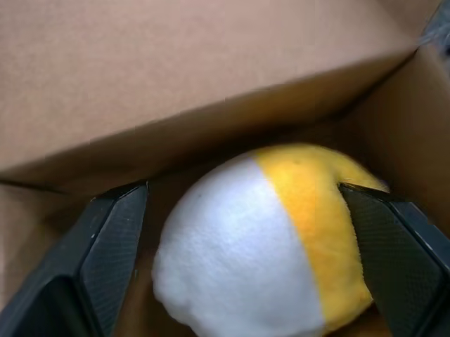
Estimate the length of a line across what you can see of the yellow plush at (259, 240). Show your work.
True size: about 6.7 cm
Opposite edges: (161, 240), (355, 240)
Apparent size = 355 - 161 = 194 px
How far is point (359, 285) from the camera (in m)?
0.091
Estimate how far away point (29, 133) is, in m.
0.074
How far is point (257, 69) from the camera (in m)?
0.085
